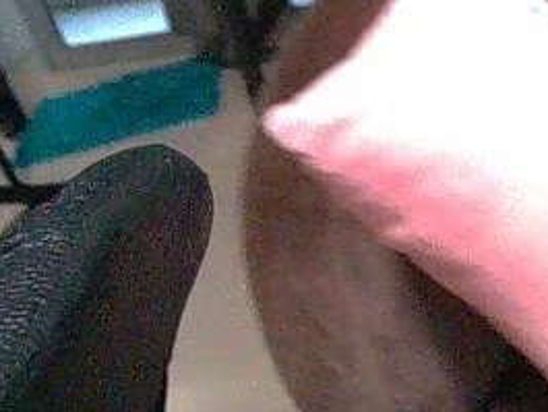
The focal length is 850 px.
### Is the camera more than 1000 millimeters away from the spot at (534, 85)? Reply YES or NO.
NO

### What's the depth to the spot at (290, 342)? Reply in plain English.
581 millimeters from the camera.

### Estimate the extra distance from the camera to the spot at (284, 75) compared with the spot at (400, 214). Reply in plain English.
by 175 millimeters

